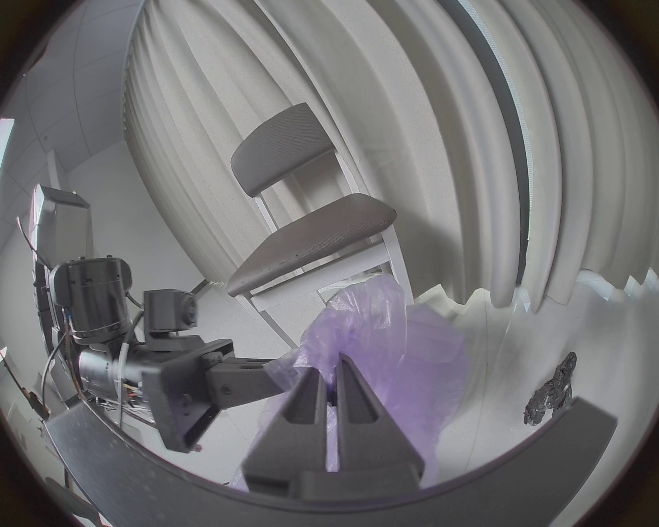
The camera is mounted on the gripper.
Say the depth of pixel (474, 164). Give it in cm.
30.2 cm

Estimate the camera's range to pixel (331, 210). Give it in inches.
18.0 in

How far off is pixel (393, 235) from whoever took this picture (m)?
0.293 m

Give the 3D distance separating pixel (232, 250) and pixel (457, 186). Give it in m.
1.327 m

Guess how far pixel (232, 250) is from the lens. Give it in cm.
120.3 cm

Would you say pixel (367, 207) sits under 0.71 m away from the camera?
yes

